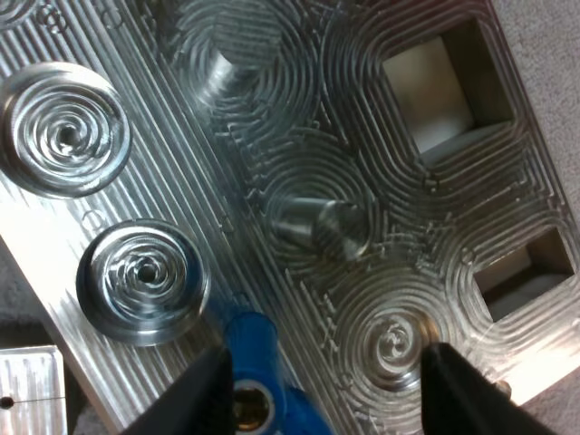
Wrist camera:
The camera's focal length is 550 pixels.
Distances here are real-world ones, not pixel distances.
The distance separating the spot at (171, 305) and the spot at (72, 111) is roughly 0.068 m.
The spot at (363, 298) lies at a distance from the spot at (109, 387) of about 0.089 m.
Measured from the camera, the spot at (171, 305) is 0.181 m away.
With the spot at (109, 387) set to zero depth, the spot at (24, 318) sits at 0.044 m.
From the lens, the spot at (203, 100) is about 0.175 m away.
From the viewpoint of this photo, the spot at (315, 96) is 0.184 m away.
